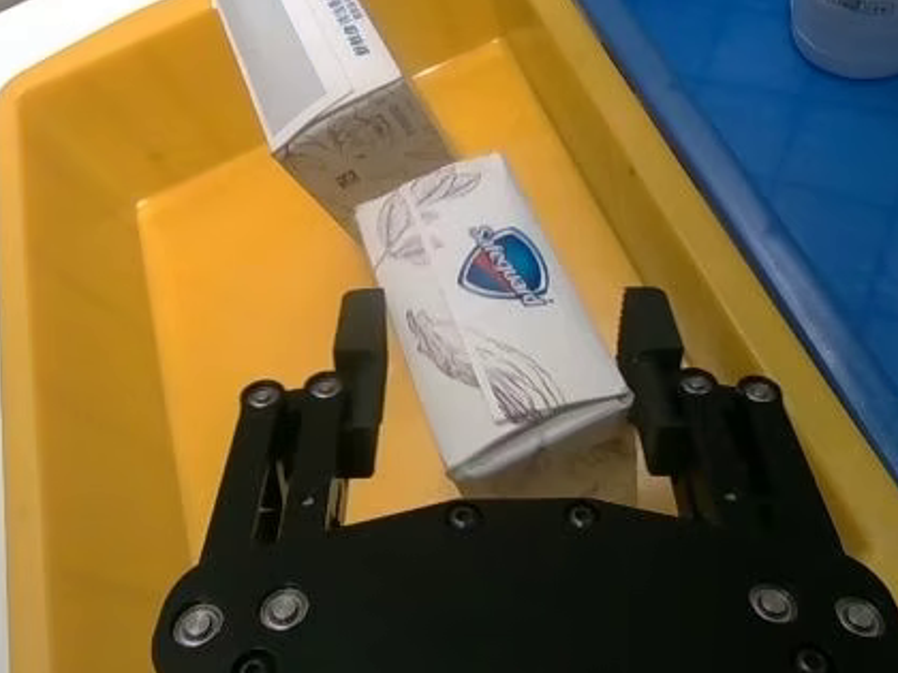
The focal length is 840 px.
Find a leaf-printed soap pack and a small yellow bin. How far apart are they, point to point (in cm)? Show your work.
Leaf-printed soap pack: at (512, 368), depth ~ 14.8 cm
Small yellow bin: at (169, 272), depth ~ 30.9 cm
Offset in the image plane ~ 11.8 cm
Depth offset = 30.9 - 14.8 = 16.1 cm
Distance = sqrt(offset in the image plane**2 + depth offset**2) = sqrt(11.8**2 + 16.1**2) = 20.0 cm
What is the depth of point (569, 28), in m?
0.232
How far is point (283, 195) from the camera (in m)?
0.314
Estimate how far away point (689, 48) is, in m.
0.306
